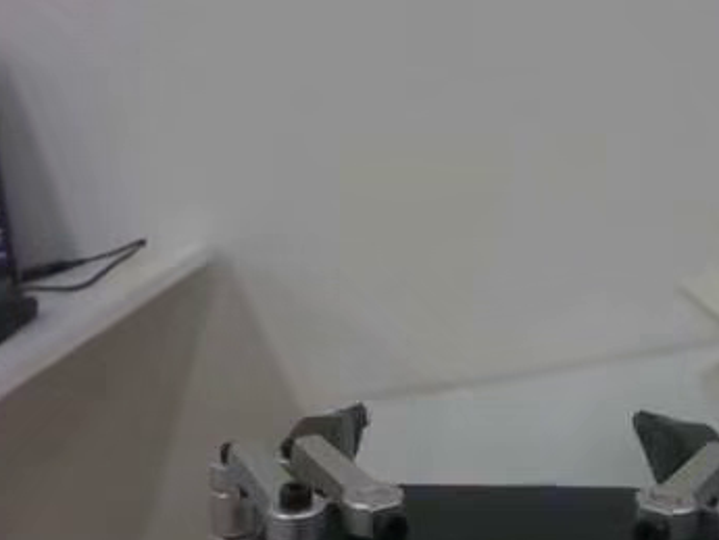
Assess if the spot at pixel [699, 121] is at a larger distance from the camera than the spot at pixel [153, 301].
Nope.

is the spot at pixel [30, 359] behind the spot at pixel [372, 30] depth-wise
Nope.

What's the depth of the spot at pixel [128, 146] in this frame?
Approximately 755 mm.

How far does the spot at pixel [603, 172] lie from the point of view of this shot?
Approximately 634 mm.

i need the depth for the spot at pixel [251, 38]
Approximately 689 mm.

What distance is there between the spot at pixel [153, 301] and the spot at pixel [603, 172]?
Approximately 499 mm.

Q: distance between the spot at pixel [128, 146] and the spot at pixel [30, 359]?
Approximately 308 mm.

